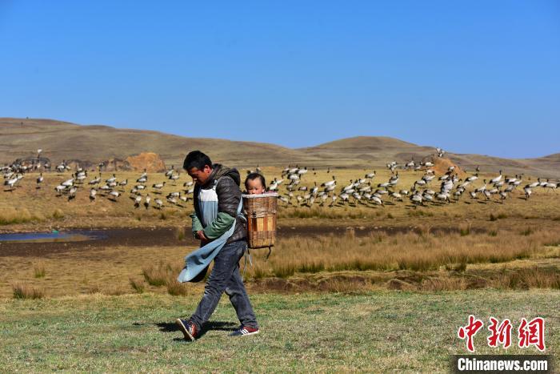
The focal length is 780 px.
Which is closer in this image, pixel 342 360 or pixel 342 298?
pixel 342 360

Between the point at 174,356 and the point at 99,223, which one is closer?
the point at 174,356

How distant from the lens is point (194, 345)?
1048 centimetres

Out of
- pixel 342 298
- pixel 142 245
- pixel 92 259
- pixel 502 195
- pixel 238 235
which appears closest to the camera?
pixel 238 235

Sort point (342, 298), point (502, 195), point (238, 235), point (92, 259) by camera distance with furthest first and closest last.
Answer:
1. point (502, 195)
2. point (92, 259)
3. point (342, 298)
4. point (238, 235)

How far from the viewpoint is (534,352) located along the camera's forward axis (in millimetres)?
9211

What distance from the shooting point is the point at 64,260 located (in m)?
26.6

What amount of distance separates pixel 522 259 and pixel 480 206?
25.6 meters

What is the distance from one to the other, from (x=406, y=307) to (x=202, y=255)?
4759mm

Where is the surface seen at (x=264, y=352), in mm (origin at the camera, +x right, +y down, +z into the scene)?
(-198, 2097, 9852)

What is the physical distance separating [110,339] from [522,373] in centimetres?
579

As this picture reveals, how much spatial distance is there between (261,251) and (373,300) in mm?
10076

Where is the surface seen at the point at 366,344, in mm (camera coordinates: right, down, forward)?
(1124, 2059, 10164)

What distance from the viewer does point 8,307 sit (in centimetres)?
1662

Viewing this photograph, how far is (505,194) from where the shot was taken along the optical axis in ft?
175

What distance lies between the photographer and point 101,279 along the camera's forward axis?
2200cm

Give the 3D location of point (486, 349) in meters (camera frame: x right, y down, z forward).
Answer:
(2.53, 1.99, 9.54)

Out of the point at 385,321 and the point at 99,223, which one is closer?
the point at 385,321

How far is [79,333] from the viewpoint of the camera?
39.4ft

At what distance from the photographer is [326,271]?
74.6 feet

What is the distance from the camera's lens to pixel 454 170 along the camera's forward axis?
67625 millimetres

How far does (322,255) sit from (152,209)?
24369 mm

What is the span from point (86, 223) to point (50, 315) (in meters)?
26.6
